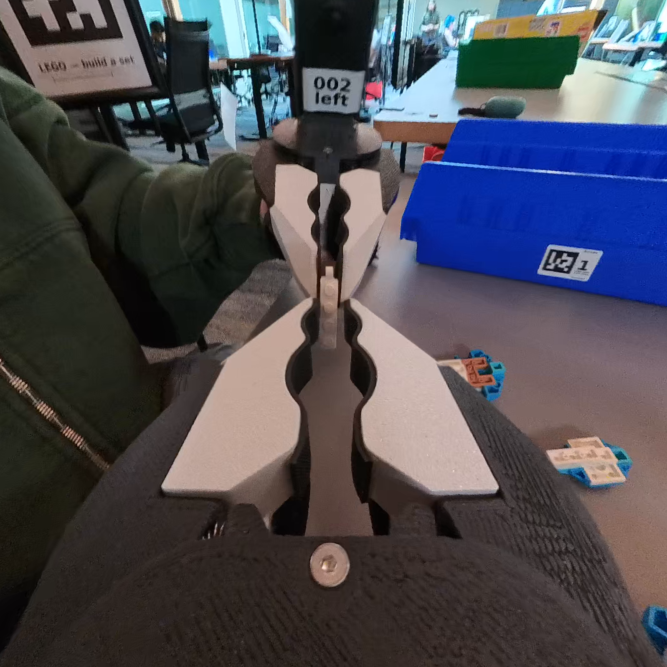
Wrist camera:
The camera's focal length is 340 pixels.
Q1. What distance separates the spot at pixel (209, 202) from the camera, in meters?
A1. about 0.311 m

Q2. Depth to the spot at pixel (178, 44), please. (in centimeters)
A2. about 199.0 cm

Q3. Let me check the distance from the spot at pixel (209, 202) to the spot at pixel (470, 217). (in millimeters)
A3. about 238 mm

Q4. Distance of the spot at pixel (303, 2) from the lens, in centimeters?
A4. about 17.2 cm

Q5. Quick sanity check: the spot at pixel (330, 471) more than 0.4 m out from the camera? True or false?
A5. false

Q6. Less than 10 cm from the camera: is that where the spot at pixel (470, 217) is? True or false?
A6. false

